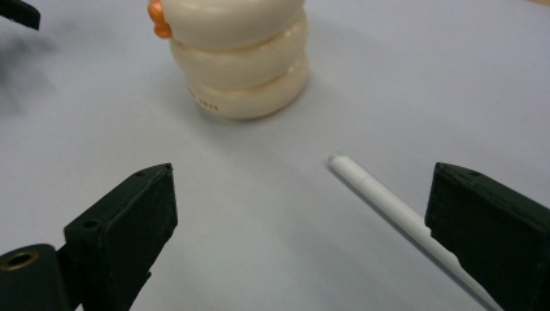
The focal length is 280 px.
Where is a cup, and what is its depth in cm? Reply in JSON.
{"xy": [239, 58], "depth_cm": 17.4}
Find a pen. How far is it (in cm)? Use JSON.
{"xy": [382, 195], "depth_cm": 17.4}
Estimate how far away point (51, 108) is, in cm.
26.2
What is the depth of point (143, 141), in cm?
22.7
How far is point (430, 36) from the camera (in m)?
0.26
